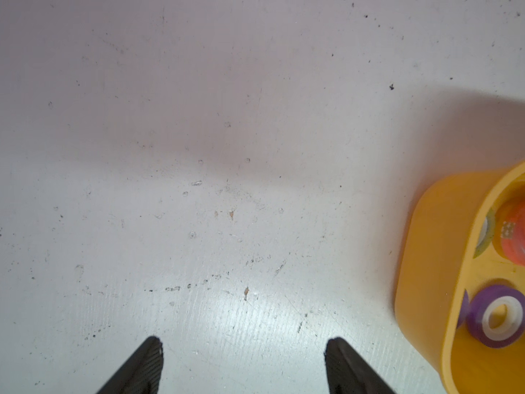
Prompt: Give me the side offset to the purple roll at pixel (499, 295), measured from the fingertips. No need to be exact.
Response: right by 9 in

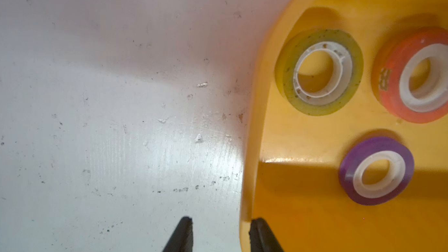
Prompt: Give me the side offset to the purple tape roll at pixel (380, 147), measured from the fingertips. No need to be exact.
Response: right by 5 in

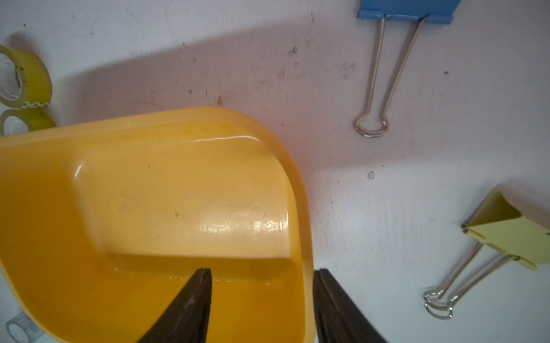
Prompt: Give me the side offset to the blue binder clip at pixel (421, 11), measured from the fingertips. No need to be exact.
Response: right by 3 in

